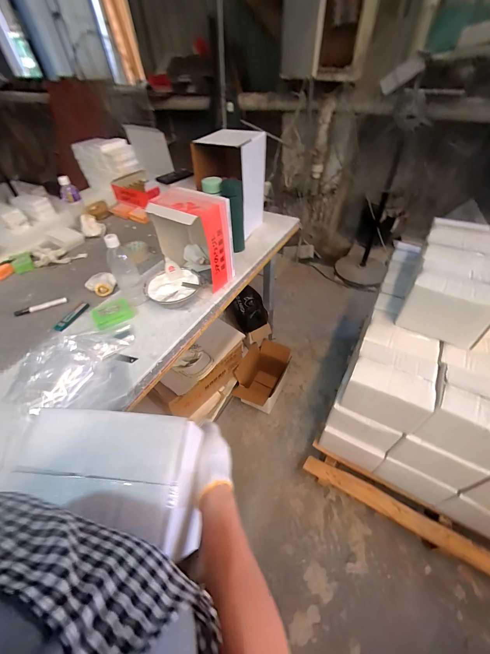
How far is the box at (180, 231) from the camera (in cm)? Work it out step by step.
Edge pixels: (213, 195), (213, 292)
True size ≈ 28.1 cm
Size in pixels = 292 − 195 = 97 px
Focal length ≈ 270 px
Depth = focal length × true size ÷ size in pixels = 270 × 28.1 ÷ 97 = 78.2 cm
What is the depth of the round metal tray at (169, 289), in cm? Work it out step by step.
Edge pixels: (145, 290), (198, 284)
True size ≈ 15.5 cm
Size in pixels = √((198 − 145)² + (290 − 284)²) = 53 px
Depth = focal length × true size ÷ size in pixels = 270 × 15.5 ÷ 53 = 79.0 cm
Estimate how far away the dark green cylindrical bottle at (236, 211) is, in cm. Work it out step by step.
Edge pixels: (231, 177), (234, 252)
True size ≈ 24.5 cm
Size in pixels = √((234 − 231)² + (252 − 177)²) = 75 px
Depth = focal length × true size ÷ size in pixels = 270 × 24.5 ÷ 75 = 88.2 cm
